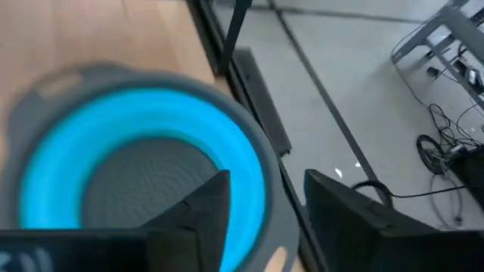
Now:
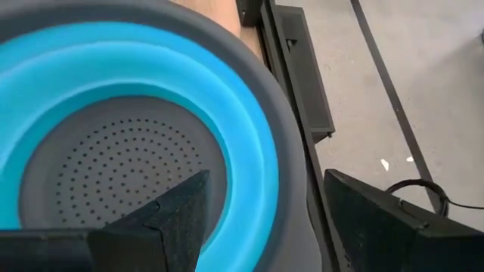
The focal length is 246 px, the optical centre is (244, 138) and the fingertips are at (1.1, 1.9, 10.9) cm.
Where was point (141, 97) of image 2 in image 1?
[156, 138]
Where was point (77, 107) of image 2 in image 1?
[113, 148]
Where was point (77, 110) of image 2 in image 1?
[113, 153]
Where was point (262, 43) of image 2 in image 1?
[230, 87]
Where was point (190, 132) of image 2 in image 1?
[193, 158]
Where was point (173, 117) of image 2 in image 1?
[179, 149]
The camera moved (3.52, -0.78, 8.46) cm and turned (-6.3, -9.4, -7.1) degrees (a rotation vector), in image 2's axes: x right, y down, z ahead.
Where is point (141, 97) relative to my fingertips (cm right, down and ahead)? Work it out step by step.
In image 1: (156, 138)
Lens distortion: small
With the camera's turn undone = (156, 138) rotated by (6.3, 9.4, 7.1) degrees = (201, 103)
Shift in x = 201 - 141 = 60 px
Pixels from centre = 201 - 244 = -43 px
Depth = (focal length * move right - pixels from centre * move ahead) / shift = (246 * 3.52 - (-43) * 8.46) / 60 = (865.92 - (-363.78)) / 60 = 1229.7 / 60 = 20.5 cm
Right of the camera = (x - centre x) * depth / focal length = (141 - 244) * 20.5 / 246 = -8.6 cm
Down from the camera = (y - centre y) * depth / focal length = (97 - 138) * 20.5 / 246 = -3.4 cm
Offset = (right, down, depth) - fingertips = (-8.6, -3.4, 20.5) - (1.1, 1.9, 10.9) = (-9.7, -5.3, 9.6) cm
Is that point where the fingertips would close? no
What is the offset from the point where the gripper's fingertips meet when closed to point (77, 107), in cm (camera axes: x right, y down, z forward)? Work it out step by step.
In image 1: (113, 148)
Lens distortion: small
With the camera's turn undone = (113, 148) rotated by (6.3, 9.4, 7.1) degrees = (162, 108)
Shift in x = 162 - 77 = 85 px
Pixels from centre = 162 - 244 = -82 px
Depth = (focal length * move right - pixels from centre * move ahead) / shift = (246 * 3.52 - (-82) * 8.46) / 85 = (865.92 - (-693.72)) / 85 = 1559.64 / 85 = 18.3 cm
Right of the camera = (x - centre x) * depth / focal length = (77 - 244) * 18.3 / 246 = -12.4 cm
Down from the camera = (y - centre y) * depth / focal length = (107 - 138) * 18.3 / 246 = -2.3 cm
Offset = (right, down, depth) - fingertips = (-12.4, -2.3, 18.3) - (1.1, 1.9, 10.9) = (-13.5, -4.2, 7.4) cm
Is that point where the fingertips would close? no
